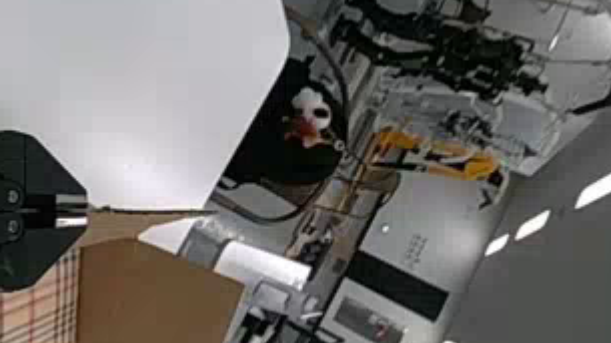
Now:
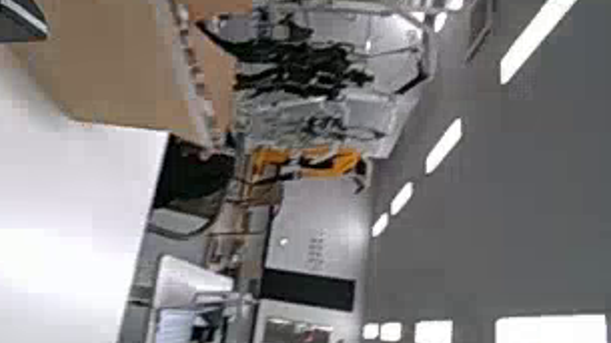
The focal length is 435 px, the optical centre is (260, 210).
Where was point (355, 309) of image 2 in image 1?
[438, 322]
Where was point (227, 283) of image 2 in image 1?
[303, 271]
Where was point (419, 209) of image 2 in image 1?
[548, 243]
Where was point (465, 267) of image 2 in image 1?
[583, 331]
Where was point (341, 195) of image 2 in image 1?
[463, 202]
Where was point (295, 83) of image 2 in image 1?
[448, 72]
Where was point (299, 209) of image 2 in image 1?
[412, 203]
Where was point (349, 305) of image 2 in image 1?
[434, 315]
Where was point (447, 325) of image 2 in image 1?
out of view
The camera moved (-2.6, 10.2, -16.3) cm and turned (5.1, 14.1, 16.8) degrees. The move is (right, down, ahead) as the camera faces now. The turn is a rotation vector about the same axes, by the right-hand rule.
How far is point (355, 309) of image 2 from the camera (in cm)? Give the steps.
Match in image 1: (438, 322)
Lens distortion: small
Corrected for the turn = (438, 322) rotated by (-5.1, -14.1, -16.8) degrees = (354, 315)
Disparity in y = 315 - 309 = 6 px, too small to triangulate
Estimated depth ≈ 963.8 cm
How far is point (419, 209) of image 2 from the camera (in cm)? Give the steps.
Match in image 1: (548, 243)
Lens distortion: small
Corrected for the turn = (548, 243) rotated by (-5.1, -14.1, -16.8) degrees = (418, 215)
Disparity in y = 215 - 209 = 6 px, too small to triangulate
Estimated depth ≈ 631.9 cm
